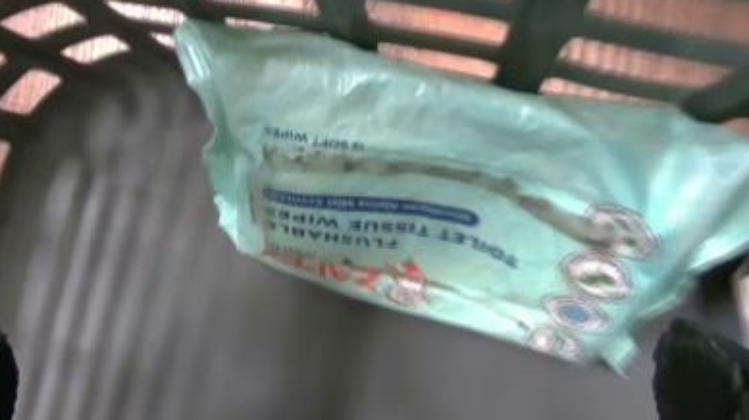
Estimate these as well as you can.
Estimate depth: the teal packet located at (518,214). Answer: Approximately 13.4 centimeters.
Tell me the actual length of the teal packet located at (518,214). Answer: Approximately 11.4 centimeters.
